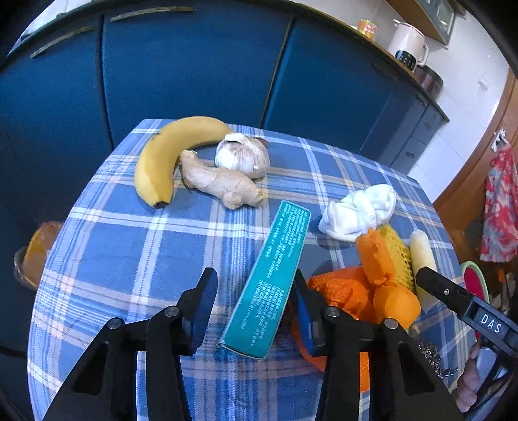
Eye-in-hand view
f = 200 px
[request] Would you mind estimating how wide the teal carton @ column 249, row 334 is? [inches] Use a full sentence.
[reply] The teal carton @ column 249, row 334 is roughly 0.8 inches across.
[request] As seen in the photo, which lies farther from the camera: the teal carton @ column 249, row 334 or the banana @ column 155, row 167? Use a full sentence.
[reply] Of the teal carton @ column 249, row 334 and the banana @ column 155, row 167, the one farther from the camera is the banana.
